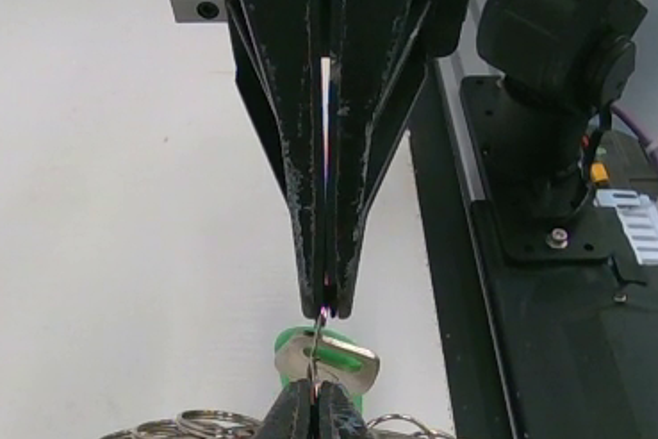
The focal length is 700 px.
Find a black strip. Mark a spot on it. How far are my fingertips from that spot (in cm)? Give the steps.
Where the fingertips would meet: at (313, 398), depth ≈ 14.9 cm
Black strip: at (482, 422), depth ≈ 39.2 cm
Forward = object depth − fingertip depth = 39.2 − 14.9 = 24.3 cm
Right of the fingertips ≈ 9.2 cm
Down from the fingertips ≈ 4.1 cm
Straight-line distance = √(forward² + right² + down²) = √(24.3² + 9.2² + 4.1²) = 26.3 cm
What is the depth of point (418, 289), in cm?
44.5
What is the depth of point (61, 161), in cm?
50.2
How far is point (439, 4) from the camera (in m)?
0.18
